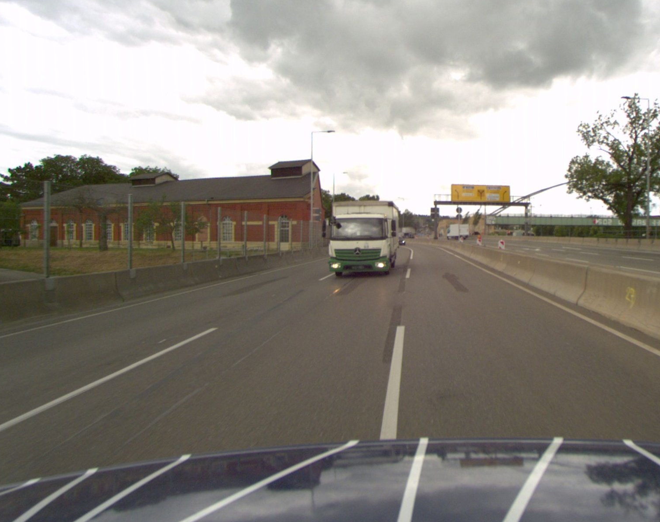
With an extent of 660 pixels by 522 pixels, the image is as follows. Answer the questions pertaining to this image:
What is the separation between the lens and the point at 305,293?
42.2ft

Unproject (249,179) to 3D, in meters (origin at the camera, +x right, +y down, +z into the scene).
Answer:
(-8.65, -9.52, 48.99)

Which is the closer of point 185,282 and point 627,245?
point 185,282

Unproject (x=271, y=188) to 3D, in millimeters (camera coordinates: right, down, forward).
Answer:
(-5425, -7434, 42555)

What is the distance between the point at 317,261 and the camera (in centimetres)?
2915

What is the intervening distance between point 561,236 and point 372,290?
126ft

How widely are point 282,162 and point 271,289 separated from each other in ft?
116

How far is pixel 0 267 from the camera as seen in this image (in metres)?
41.4

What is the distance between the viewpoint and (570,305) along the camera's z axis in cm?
763

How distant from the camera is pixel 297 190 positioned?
39.2 m

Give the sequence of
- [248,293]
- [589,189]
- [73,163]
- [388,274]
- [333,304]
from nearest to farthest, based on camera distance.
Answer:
[333,304] < [248,293] < [388,274] < [589,189] < [73,163]

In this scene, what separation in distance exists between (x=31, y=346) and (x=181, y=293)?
6524 millimetres

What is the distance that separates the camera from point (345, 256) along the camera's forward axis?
1542cm

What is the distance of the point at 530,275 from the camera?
36.0 ft

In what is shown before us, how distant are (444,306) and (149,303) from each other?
27.2ft

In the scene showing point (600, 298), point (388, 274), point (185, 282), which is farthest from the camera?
point (388, 274)

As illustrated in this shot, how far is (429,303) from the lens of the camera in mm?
9460

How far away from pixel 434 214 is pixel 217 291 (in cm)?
4661

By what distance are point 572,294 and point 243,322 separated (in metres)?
7.05

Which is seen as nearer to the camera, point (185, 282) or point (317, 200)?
point (185, 282)

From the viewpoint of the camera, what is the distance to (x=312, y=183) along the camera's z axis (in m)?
41.0

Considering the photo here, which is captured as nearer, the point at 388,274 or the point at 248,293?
the point at 248,293

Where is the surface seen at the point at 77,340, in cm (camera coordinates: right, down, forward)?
(-424, 136, 837)
